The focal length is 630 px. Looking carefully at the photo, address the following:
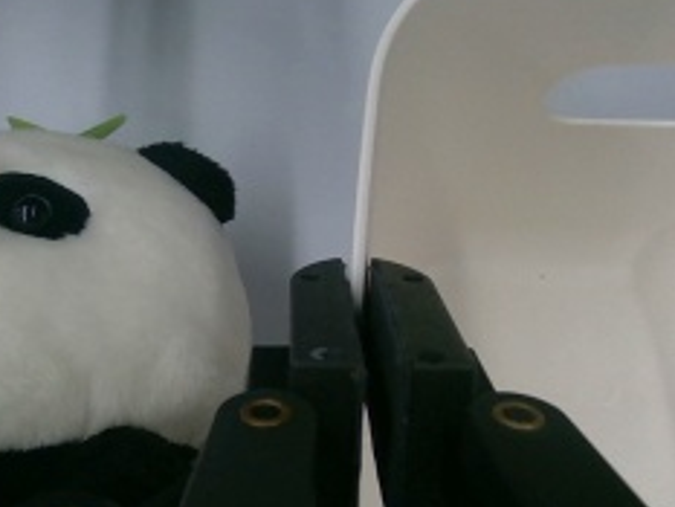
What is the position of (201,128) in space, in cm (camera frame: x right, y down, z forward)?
(-6.2, -5.6, 28.0)

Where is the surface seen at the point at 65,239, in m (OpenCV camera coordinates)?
(-0.069, -0.004, 0.155)

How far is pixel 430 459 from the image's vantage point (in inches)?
3.05

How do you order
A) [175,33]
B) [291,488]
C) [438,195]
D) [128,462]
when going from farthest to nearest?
[175,33] > [438,195] > [128,462] > [291,488]

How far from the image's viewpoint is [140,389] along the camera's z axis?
0.506 feet

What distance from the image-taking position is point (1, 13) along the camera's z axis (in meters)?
0.30

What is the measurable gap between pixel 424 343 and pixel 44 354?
0.10 meters

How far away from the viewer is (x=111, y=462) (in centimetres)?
13.6

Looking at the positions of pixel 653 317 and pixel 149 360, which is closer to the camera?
pixel 149 360

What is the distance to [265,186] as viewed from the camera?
10.64 inches

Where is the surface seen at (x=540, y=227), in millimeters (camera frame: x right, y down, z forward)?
(76, -10, 243)

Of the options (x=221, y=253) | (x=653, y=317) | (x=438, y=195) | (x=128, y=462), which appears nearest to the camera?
(x=128, y=462)

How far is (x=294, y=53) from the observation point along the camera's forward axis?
0.29 m

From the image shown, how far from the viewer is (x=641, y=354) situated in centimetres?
24.2

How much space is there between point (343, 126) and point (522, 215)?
0.09 m

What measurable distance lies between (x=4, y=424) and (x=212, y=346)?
5.5cm

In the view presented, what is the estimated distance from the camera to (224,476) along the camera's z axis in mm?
59

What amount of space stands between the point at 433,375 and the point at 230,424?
0.96 inches

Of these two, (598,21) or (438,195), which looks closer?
(598,21)

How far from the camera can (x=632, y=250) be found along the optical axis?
24.8cm

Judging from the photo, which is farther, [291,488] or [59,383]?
[59,383]

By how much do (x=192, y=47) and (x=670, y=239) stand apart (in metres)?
0.22
